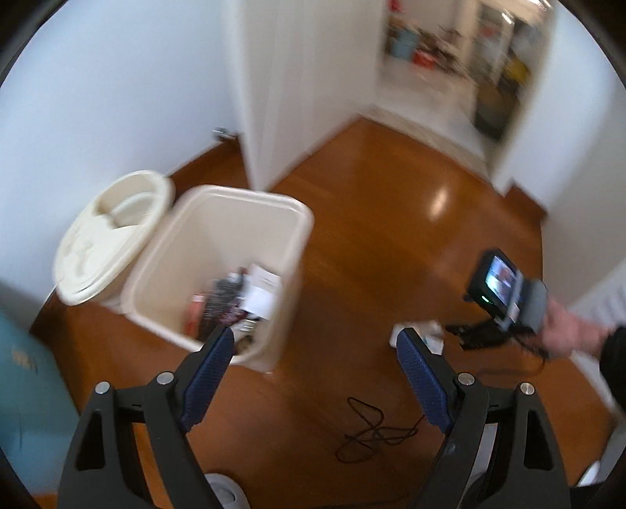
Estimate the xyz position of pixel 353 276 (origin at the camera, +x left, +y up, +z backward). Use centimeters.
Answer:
(-9.8, -2.8, -57.5)

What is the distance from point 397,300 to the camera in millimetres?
545

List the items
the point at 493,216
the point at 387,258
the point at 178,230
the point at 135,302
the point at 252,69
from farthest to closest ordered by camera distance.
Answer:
1. the point at 493,216
2. the point at 387,258
3. the point at 252,69
4. the point at 178,230
5. the point at 135,302

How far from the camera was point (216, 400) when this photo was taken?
0.411m

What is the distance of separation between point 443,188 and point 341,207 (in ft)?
1.408

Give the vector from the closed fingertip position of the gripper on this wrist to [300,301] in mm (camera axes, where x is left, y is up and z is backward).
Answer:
(26, -47, -408)

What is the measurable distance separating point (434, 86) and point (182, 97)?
8.287 feet

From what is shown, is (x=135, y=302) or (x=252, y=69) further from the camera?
(x=252, y=69)

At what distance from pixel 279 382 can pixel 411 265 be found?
0.432 m

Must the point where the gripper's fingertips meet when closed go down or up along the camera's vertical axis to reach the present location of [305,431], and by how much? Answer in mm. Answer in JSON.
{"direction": "down", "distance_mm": 288}

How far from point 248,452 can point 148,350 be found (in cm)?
32.5

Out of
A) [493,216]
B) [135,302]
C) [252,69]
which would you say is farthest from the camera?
[493,216]

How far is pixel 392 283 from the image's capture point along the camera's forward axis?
568 millimetres

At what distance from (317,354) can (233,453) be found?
0.282 meters

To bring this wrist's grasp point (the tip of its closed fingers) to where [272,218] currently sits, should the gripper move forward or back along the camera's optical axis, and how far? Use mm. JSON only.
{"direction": "forward", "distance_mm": 237}

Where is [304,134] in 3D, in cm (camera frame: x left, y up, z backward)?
(2.8, 45.8, -75.9)

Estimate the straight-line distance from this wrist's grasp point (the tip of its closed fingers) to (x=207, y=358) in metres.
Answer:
0.062

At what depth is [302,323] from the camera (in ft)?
1.674

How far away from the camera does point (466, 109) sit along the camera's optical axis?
4.817 feet

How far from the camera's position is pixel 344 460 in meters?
0.354

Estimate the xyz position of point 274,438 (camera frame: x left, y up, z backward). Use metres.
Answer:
(0.074, -0.337, -0.377)

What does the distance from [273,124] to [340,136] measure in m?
0.435

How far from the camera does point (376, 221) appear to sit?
0.672m

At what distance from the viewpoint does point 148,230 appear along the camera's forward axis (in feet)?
1.300

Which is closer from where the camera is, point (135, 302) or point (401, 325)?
point (135, 302)

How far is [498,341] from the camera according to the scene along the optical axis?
0.864ft
